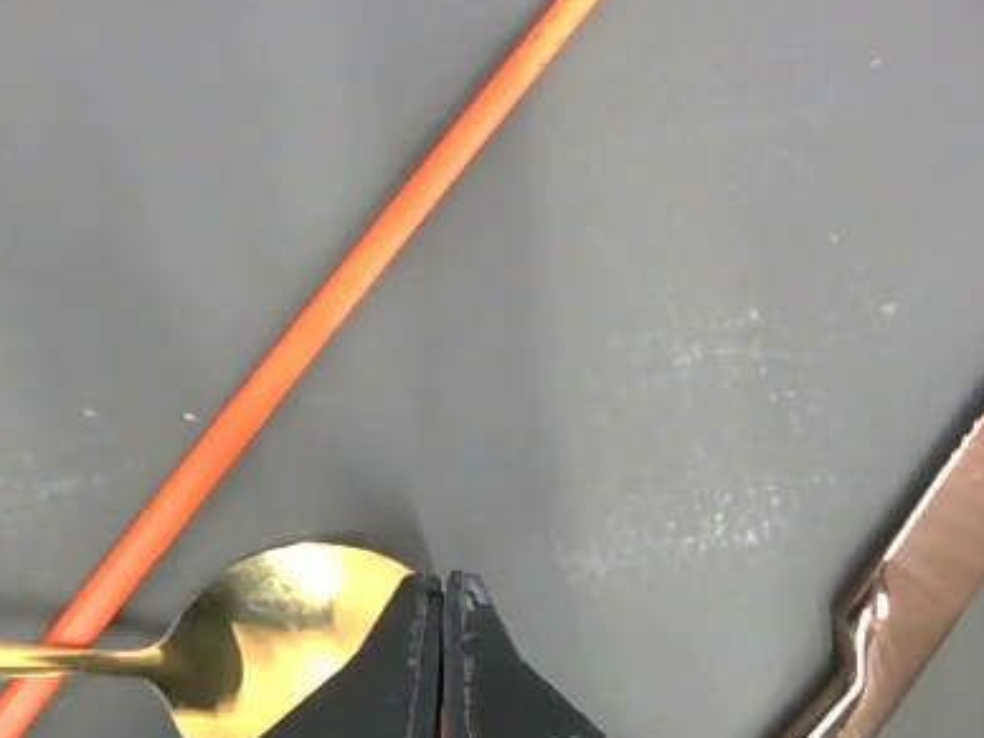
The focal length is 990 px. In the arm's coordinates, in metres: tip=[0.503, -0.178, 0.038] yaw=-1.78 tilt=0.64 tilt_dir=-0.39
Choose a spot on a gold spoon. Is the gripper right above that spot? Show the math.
Gold spoon: pixel (285, 620)
Spot straight below the gripper: (431, 566)
Offset right in the picture ≈ -0.023 m
Offset up in the picture ≈ -0.006 m
Picture right, in the arm's axes = (cos(yaw), sin(yaw)) = (cos(-1.78), sin(-1.78)) = (-0.208, -0.978)
Picture up, in the arm's axes = (-sin(yaw), cos(yaw)) = (0.978, -0.208)
Move = offset right × picture right + offset up × picture up = -0.023 × (-0.208, -0.978) + (-0.006) × (0.978, -0.208) = (-0.001, 0.024) m
New position = tip + move = (0.503, -0.178) + (-0.001, 0.024) = (0.502, -0.154) m
Distance to move = √((-0.001)² + 0.024²) = 0.024 m
Lined up (within 0.02 m)? 0.024 ≥ 0.02, so no
